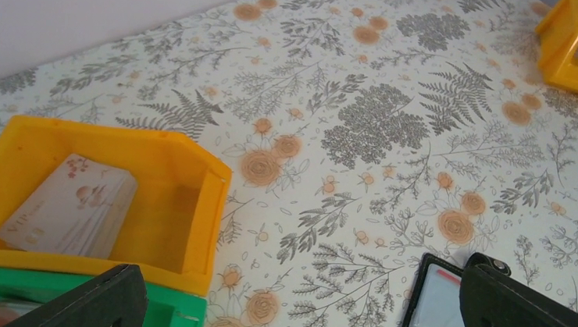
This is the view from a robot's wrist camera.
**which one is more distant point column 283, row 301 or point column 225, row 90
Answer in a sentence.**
Of the two, point column 283, row 301 and point column 225, row 90, the farther is point column 225, row 90.

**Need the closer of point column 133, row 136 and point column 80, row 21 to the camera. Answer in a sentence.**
Between point column 133, row 136 and point column 80, row 21, the one that comes first in depth is point column 133, row 136.

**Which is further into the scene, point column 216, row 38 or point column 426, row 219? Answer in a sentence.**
Out of point column 216, row 38 and point column 426, row 219, the one further from the camera is point column 216, row 38.

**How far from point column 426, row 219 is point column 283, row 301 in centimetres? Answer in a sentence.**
The estimated distance from point column 426, row 219 to point column 283, row 301 is 17.4 cm.

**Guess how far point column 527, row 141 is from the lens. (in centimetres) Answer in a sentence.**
Point column 527, row 141 sits 43.1 cm from the camera.

